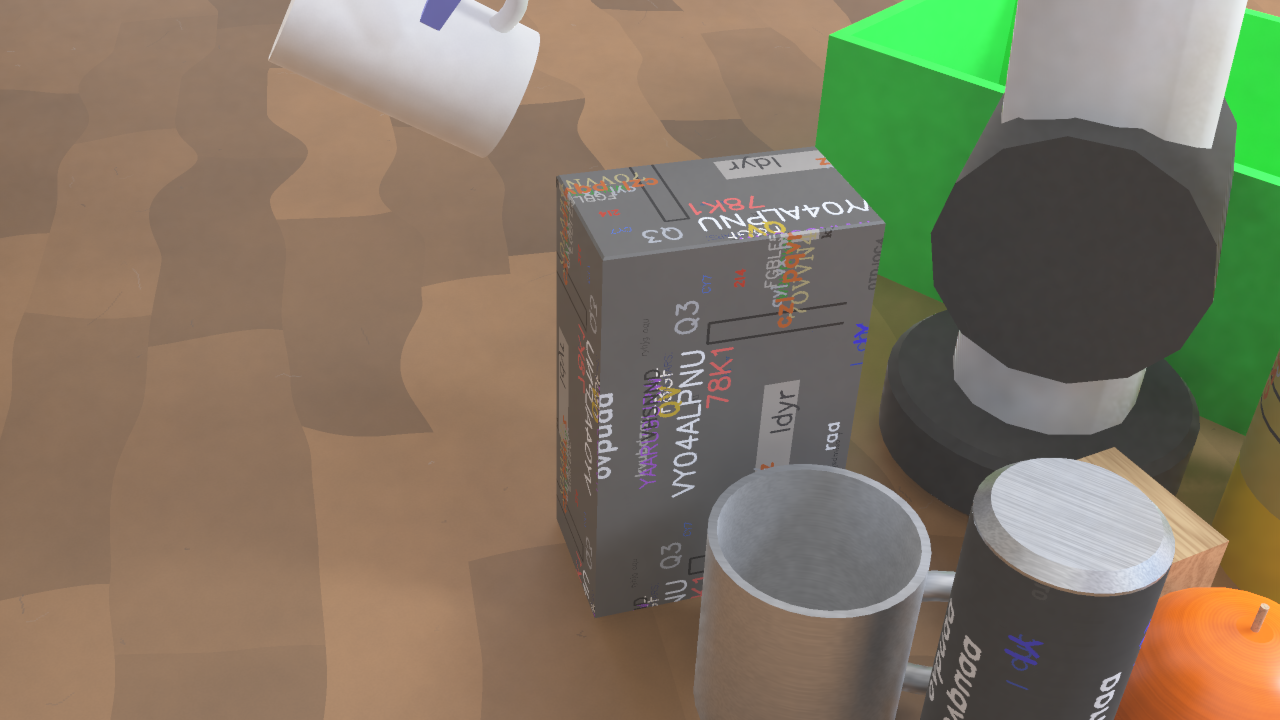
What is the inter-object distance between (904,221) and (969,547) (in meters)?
0.346

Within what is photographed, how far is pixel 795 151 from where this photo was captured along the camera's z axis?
467 mm

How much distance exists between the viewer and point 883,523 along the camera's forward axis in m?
0.448

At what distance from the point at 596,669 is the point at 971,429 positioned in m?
0.186

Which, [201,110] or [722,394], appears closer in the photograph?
[722,394]

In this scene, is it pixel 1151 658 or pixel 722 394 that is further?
pixel 722 394

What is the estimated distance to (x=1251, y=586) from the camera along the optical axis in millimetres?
515

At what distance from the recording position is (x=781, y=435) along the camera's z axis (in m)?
0.469

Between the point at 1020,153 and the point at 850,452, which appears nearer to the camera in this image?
the point at 1020,153

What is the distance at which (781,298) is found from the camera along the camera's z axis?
1.422 ft

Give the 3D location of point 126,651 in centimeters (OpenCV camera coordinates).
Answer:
(-18.5, 10.5, 47.4)

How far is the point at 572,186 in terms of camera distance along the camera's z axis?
1.444 feet

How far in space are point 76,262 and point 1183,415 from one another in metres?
0.545

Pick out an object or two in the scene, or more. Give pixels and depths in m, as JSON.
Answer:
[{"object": "box", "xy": [699, 351], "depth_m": 0.436}]

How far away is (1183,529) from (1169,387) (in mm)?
124

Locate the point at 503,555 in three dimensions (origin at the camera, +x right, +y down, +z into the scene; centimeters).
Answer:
(-5.4, 7.8, 52.1)

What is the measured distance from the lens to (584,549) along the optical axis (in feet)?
1.620

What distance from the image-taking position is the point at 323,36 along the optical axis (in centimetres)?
57.6
